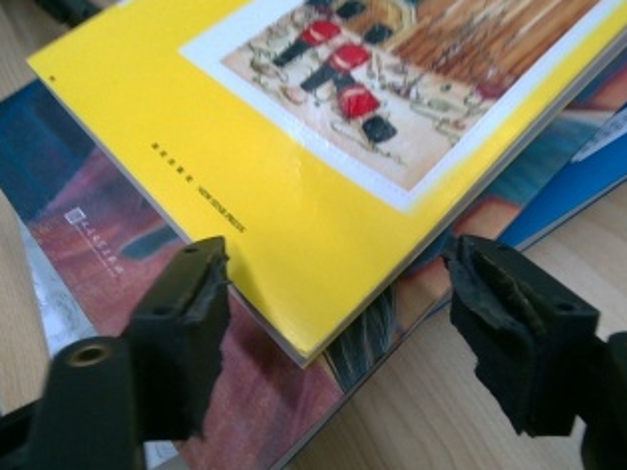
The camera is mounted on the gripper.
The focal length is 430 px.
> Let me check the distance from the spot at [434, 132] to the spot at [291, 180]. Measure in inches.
1.4 in
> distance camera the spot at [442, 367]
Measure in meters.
0.154 m
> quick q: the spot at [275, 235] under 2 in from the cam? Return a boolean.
False
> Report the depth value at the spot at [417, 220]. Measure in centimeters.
9.2 cm
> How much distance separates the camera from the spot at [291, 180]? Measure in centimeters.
10.0 cm
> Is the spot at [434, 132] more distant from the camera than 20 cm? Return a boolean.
False
